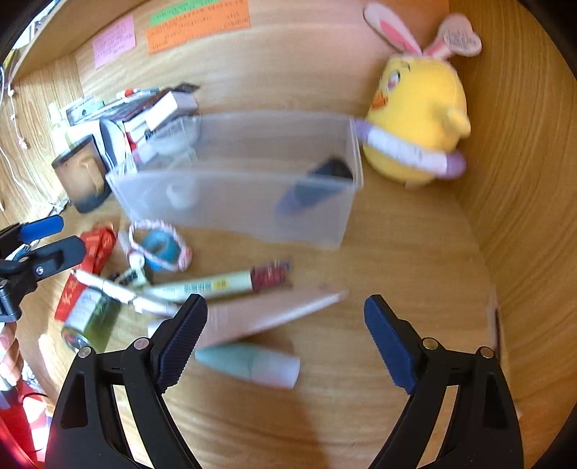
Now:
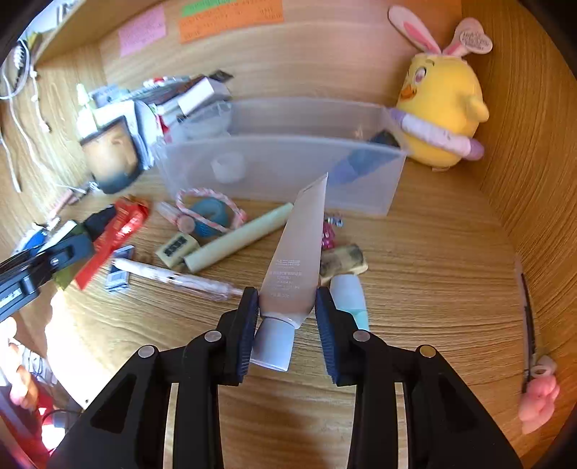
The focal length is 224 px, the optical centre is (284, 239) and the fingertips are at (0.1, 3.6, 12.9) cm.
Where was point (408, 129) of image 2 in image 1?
[374, 146]
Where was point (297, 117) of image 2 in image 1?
[262, 131]
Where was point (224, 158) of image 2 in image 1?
[178, 185]
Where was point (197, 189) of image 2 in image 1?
[150, 220]
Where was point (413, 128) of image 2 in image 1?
[379, 145]
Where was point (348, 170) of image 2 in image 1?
[295, 203]
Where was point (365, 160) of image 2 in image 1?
[312, 194]
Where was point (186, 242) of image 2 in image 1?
[136, 278]
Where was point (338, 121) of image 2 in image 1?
[303, 134]
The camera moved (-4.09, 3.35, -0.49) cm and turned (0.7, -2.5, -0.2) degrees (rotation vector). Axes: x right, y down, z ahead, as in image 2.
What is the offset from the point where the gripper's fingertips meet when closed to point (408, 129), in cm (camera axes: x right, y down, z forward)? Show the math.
Same point in image 1: (374, 146)
Lens distortion: too large to triangulate
Estimated depth ≈ 20.7 cm
Right of the camera ≈ 14.4 cm
Down from the camera ≈ -12.8 cm
Offset = (right, down, depth) - fingertips = (14.4, -12.8, 20.7) - (0.1, 3.6, 12.9) = (14.3, -16.4, 7.8) cm
Between the fingers? no
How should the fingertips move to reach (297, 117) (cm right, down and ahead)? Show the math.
Same point in image 1: (262, 131)
Lens distortion: too large to triangulate
Estimated depth ≈ 29.1 cm
Right of the camera ≈ 1.9 cm
Down from the camera ≈ -17.8 cm
Offset = (right, down, depth) - fingertips = (1.9, -17.8, 29.1) - (0.1, 3.6, 12.9) = (1.8, -21.4, 16.2) cm
Between the fingers? no
